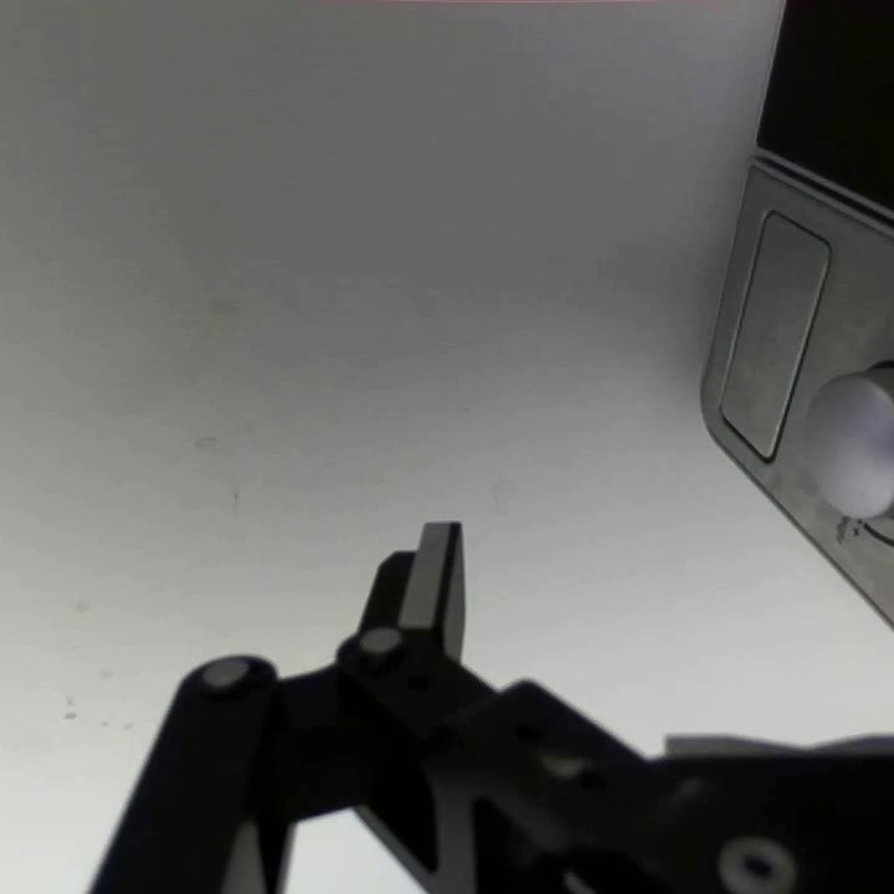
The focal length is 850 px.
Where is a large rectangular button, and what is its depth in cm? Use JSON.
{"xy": [775, 337], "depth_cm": 21.2}
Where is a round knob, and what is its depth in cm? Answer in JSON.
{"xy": [866, 448], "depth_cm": 17.0}
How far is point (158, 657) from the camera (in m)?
0.253
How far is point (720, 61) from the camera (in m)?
0.211
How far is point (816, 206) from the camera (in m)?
0.192
